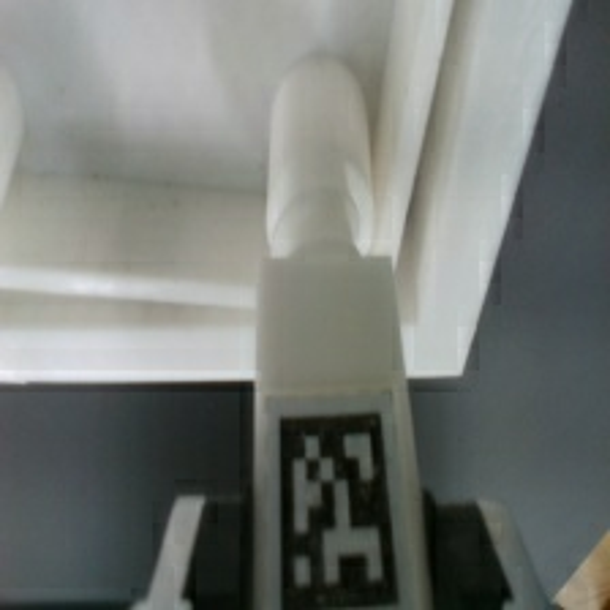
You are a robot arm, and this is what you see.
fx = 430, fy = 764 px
Estimate the distance that separates pixel (311, 91) and pixel (379, 167). Answer in centimetres. A rough figure will do. Answer: about 3 cm
5.3 cm: is pixel (311, 91) farther than that from the camera? (yes/no) Answer: yes
Tell me how far into the scene pixel (251, 93) sits, measured from the camera. Answer in centimetres. A rough figure will do. Answer: about 14 cm
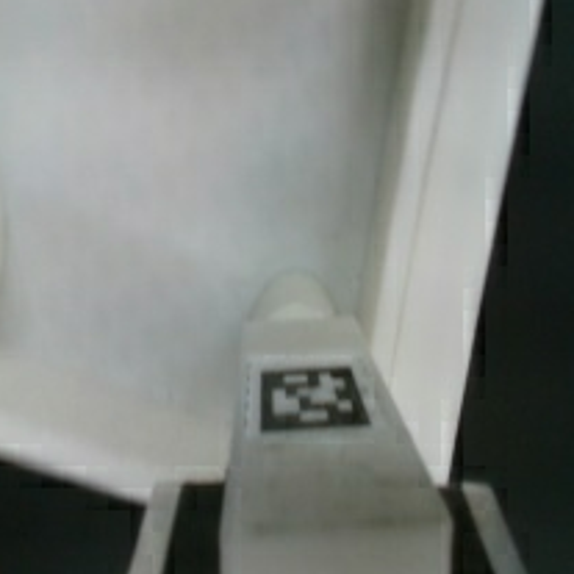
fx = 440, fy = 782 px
Estimate the distance that separates pixel (248, 192) and pixel (481, 134). Answer in centimetres. A rough figure will do. Answer: about 7 cm
9 cm: is pixel (384, 289) farther than that from the camera? (yes/no) Answer: yes
Tell me how far into the scene pixel (73, 561) sits, measured from the camera. Answer in centimetres. A rough figure will do. Answer: about 16 cm
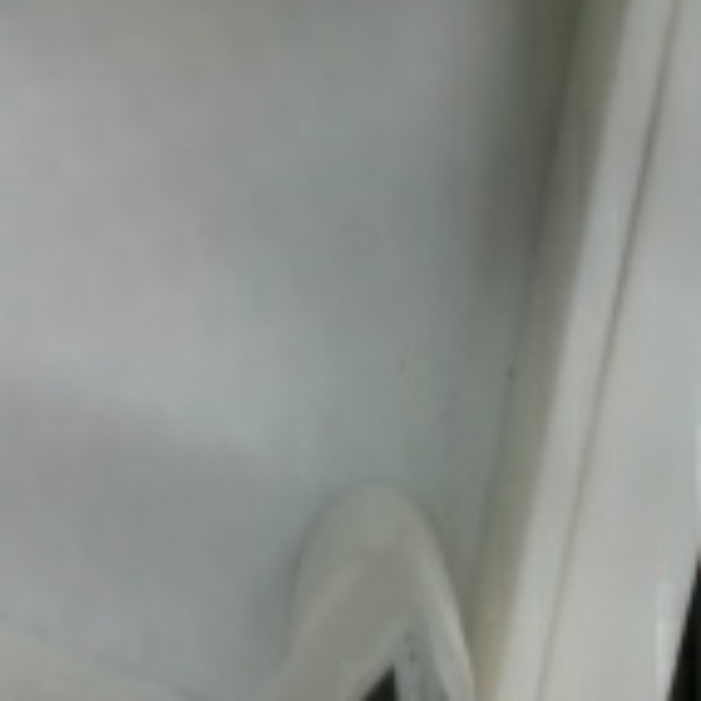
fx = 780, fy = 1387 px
Estimate the distance that separates pixel (145, 91) and pixel (599, 678). Answer in centimetres. A rough figure will do. Answer: about 10 cm
20 cm: is pixel (555, 140) farther than that from the camera? (yes/no) Answer: no
Tell me how far into the scene pixel (145, 91) sits, measured from the camera. Answer in centimetres. A rough figure will do. Answer: about 15 cm
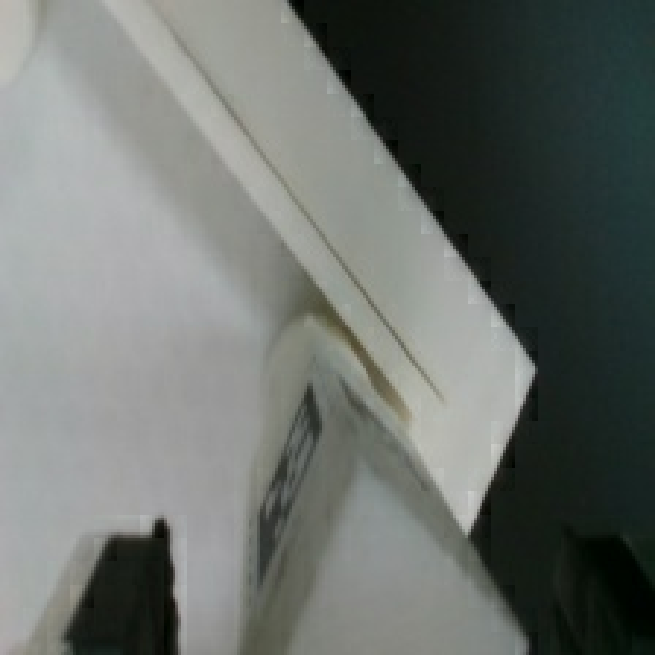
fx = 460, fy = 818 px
Estimate the distance that separates pixel (404, 565) and pixel (220, 559). Answer in centimetres. A rough figure will do. Answer: about 11 cm
20 cm: is pixel (285, 197) farther than that from the camera? (yes/no) Answer: no
Tell me how far into the scene pixel (404, 565) sits, measured from the camera. Answer in centimetres. A rough figure will do. Answer: about 6 cm
